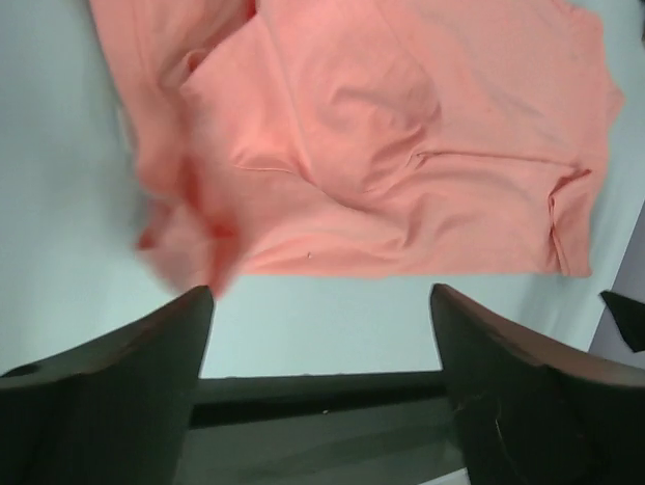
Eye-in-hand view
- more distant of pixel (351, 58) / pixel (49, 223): pixel (351, 58)
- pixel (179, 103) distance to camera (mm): 230
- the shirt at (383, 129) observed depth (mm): 316
